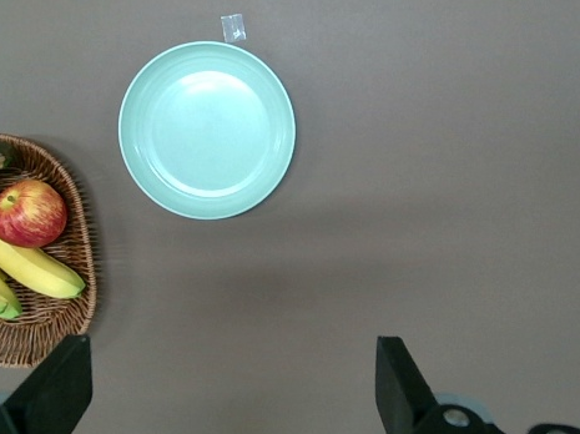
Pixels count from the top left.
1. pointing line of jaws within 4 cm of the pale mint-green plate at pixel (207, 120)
no
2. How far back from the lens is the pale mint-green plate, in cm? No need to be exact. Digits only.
55
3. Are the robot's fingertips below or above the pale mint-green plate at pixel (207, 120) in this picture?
below
